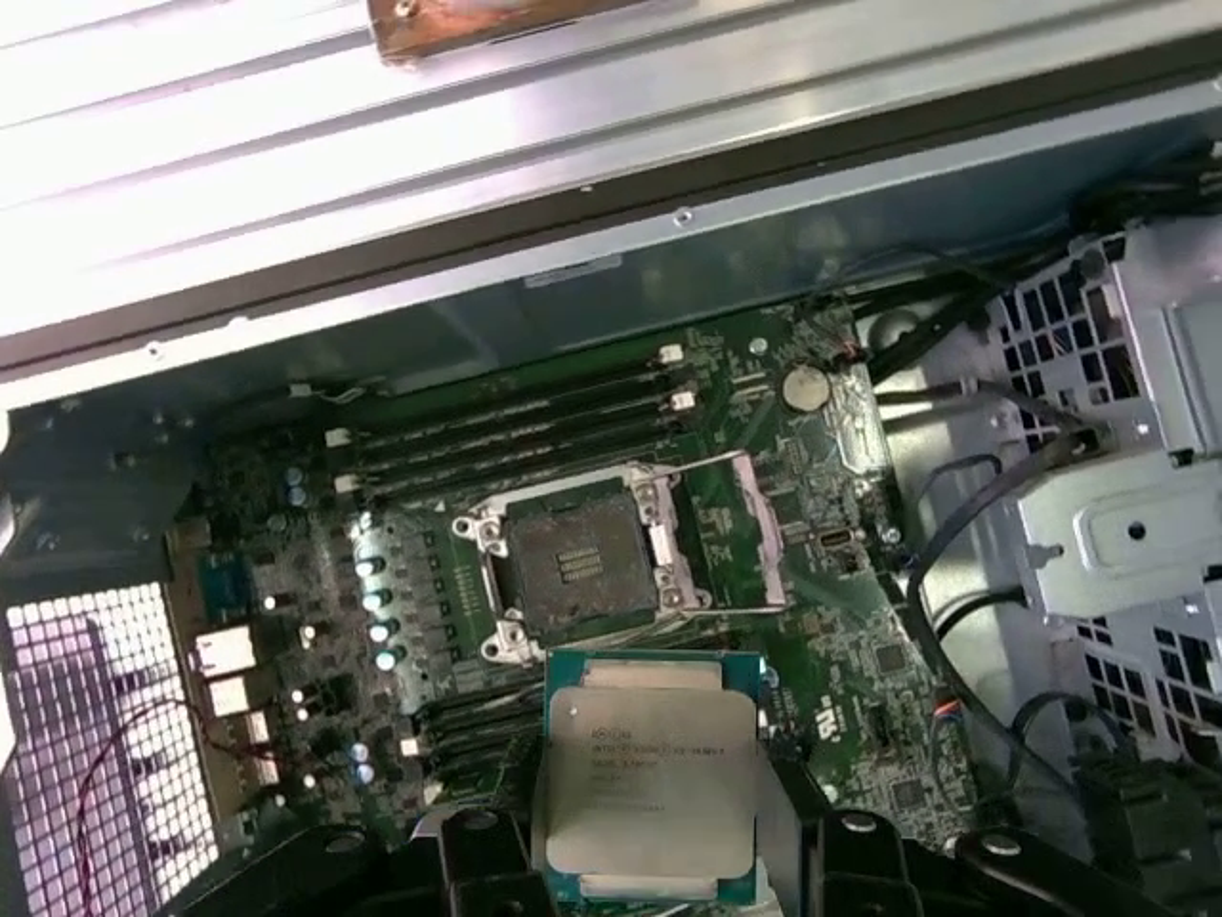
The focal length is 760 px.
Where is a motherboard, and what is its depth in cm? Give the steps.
Pixel: (680, 488)
Opposite edges: (274, 681), (902, 566)
Size in pixels = √((902 − 274)² + (681 − 566)²) = 638 px
True size ≈ 28.1 cm
Depth = focal length × true size ÷ size in pixels = 760 × 28.1 ÷ 638 = 33.5 cm
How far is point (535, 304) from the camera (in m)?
0.256
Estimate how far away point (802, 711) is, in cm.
32.9
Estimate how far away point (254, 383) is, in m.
0.274
